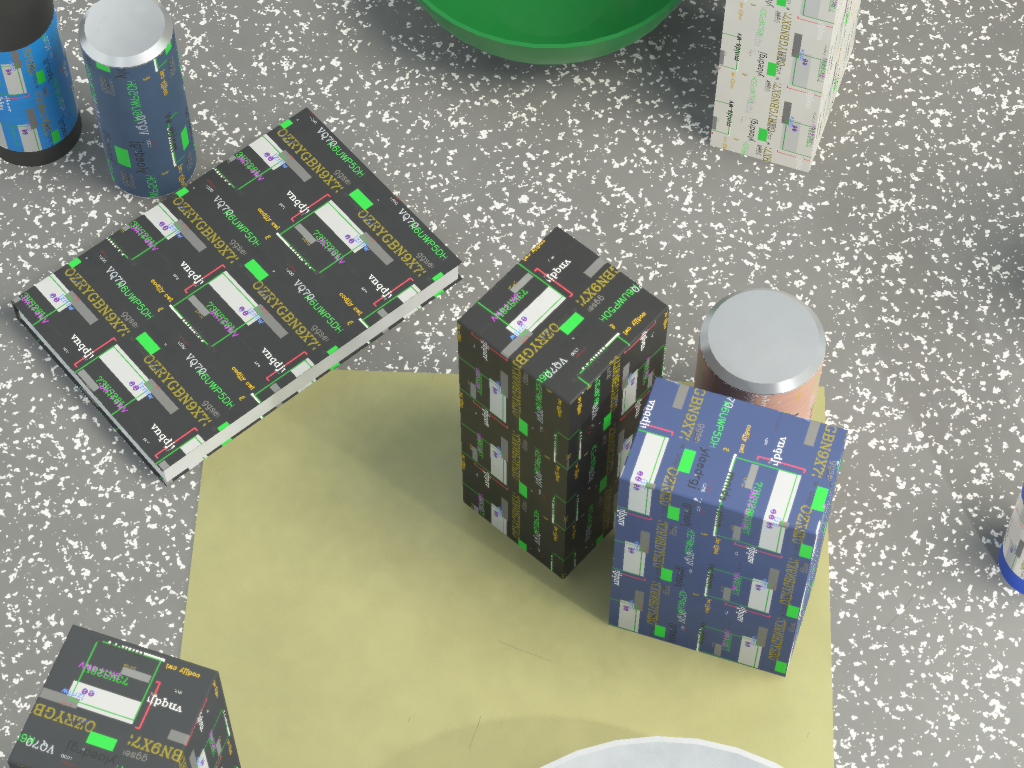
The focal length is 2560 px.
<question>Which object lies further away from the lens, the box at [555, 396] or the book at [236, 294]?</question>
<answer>The book, I'd say.</answer>
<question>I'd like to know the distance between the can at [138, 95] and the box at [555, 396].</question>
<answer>They're about 0.35 m apart.</answer>
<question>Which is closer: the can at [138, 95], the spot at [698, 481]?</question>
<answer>The spot at [698, 481] is closer.</answer>
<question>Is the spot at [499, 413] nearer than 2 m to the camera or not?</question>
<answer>Yes</answer>
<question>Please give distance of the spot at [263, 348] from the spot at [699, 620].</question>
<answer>It's about 0.30 m.</answer>
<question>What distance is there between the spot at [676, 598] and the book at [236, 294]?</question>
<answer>Around 0.33 m.</answer>
